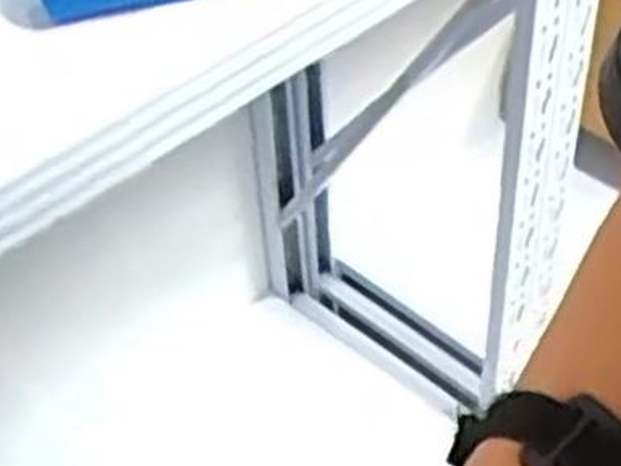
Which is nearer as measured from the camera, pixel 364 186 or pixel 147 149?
pixel 147 149

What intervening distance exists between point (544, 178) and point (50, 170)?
0.601 m

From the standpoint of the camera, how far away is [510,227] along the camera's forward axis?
111.9 cm

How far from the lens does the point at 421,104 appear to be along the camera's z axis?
156.1 cm

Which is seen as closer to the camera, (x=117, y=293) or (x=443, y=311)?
(x=117, y=293)

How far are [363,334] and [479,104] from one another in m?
0.379

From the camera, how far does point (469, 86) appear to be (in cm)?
159.7

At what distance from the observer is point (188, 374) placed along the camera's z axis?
1525 mm

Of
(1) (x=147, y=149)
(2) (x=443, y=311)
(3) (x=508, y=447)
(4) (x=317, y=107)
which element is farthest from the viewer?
(2) (x=443, y=311)

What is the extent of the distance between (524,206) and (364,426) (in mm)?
622

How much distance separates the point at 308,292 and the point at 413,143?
262 mm

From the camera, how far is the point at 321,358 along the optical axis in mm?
1591

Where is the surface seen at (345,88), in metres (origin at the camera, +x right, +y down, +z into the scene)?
(0.040, -0.165, 1.286)

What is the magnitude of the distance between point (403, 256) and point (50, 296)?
0.651m

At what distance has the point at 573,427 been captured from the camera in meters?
0.376

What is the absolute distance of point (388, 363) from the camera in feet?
5.153

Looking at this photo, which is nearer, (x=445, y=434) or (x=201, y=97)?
(x=201, y=97)

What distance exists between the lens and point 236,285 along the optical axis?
4.917 feet

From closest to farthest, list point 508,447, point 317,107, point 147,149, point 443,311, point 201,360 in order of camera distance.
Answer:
point 508,447
point 147,149
point 317,107
point 201,360
point 443,311

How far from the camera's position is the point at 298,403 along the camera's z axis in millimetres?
1620

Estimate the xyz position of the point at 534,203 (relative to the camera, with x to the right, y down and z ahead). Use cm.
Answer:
(22.5, -3.0, 111.5)

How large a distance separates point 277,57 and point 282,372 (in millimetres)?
934

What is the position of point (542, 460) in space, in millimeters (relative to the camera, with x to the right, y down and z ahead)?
(78, 77, 372)
